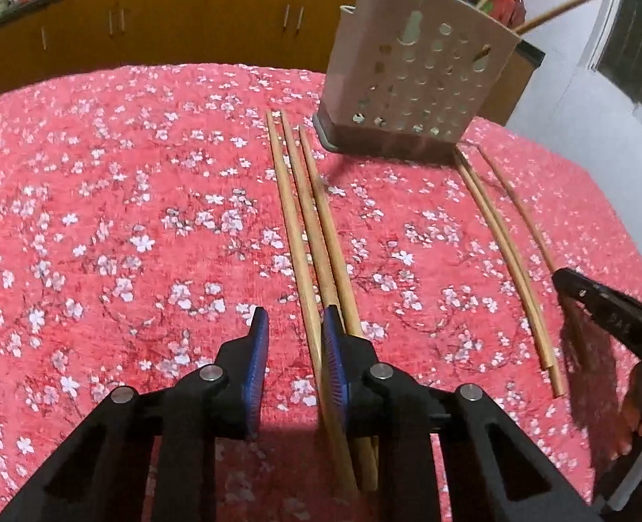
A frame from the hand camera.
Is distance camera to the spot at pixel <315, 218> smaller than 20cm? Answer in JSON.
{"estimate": true}
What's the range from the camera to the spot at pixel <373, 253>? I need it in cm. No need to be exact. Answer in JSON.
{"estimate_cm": 17}
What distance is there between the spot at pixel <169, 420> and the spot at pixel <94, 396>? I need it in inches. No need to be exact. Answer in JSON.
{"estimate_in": 3}
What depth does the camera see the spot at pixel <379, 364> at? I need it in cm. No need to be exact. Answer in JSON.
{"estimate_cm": 8}
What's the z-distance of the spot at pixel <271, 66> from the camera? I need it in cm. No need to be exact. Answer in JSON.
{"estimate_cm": 110}
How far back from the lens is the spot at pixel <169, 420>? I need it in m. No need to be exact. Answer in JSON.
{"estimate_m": 0.06}
